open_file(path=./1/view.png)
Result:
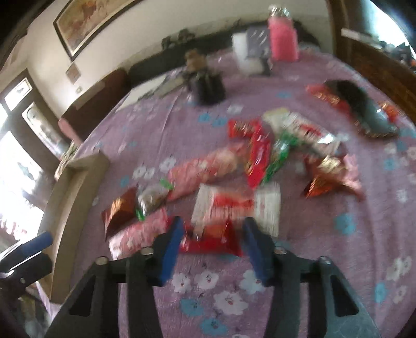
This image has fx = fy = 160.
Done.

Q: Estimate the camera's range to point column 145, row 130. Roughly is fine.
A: 0.29 metres from the camera.
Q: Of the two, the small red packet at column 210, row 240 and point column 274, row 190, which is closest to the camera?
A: That would be the small red packet at column 210, row 240.
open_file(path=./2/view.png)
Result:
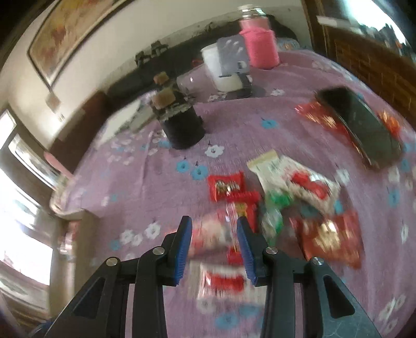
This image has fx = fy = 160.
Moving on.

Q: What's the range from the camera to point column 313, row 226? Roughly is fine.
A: Maybe 0.11 metres.
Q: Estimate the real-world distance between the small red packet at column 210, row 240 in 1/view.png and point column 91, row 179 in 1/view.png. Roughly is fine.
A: Close to 0.24 metres.
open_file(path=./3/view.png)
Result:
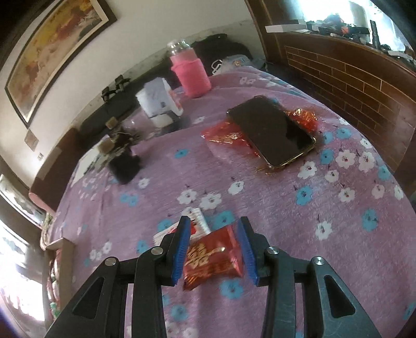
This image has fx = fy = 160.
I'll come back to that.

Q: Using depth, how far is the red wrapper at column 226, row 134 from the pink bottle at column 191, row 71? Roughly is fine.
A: They're about 0.25 metres apart.
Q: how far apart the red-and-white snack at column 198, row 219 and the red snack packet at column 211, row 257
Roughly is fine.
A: Straight line: 0.05 metres.
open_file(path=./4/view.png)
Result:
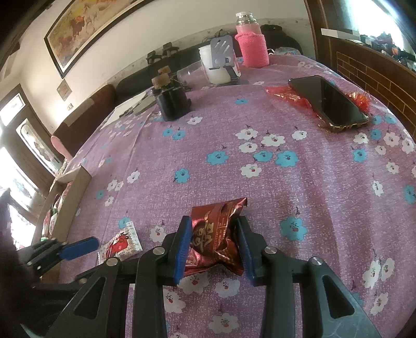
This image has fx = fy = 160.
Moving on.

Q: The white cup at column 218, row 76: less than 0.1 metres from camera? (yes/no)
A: no
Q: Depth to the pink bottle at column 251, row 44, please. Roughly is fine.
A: 0.31 metres from the camera.
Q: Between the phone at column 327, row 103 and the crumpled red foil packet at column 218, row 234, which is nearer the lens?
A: The crumpled red foil packet is closer to the camera.
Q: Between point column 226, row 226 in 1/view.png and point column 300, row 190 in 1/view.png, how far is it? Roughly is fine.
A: Roughly 0.08 metres in a straight line.
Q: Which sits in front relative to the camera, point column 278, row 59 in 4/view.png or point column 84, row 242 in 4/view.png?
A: Closer: point column 84, row 242 in 4/view.png
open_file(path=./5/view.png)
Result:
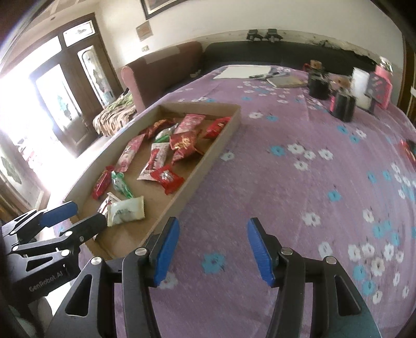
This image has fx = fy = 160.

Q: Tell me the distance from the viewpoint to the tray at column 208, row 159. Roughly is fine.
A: Estimated at 0.19 metres.
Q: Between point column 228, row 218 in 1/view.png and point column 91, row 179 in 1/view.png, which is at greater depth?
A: That would be point column 91, row 179 in 1/view.png.
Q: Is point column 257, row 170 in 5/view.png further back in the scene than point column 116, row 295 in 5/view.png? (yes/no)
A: yes
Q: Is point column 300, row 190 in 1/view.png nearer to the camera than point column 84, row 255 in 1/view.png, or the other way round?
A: Point column 300, row 190 in 1/view.png is closer.
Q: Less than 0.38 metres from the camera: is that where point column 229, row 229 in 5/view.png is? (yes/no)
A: yes
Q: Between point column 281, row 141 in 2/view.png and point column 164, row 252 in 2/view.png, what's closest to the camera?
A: Should be point column 164, row 252 in 2/view.png.
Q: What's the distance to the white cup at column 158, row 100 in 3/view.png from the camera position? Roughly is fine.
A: The white cup at column 158, row 100 in 3/view.png sits about 0.29 metres away.
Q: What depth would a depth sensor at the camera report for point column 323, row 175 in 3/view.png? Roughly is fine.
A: Around 0.15 metres.
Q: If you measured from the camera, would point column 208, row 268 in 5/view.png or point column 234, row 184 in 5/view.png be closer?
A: Point column 208, row 268 in 5/view.png is closest.
